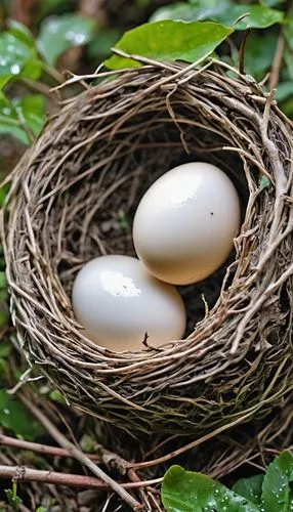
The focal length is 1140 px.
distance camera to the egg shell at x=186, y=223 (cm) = 34.5
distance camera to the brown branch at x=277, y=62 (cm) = 40.0
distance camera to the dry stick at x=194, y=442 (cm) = 34.1
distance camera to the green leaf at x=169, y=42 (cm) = 36.1
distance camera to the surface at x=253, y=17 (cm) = 37.9
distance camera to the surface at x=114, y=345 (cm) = 35.6
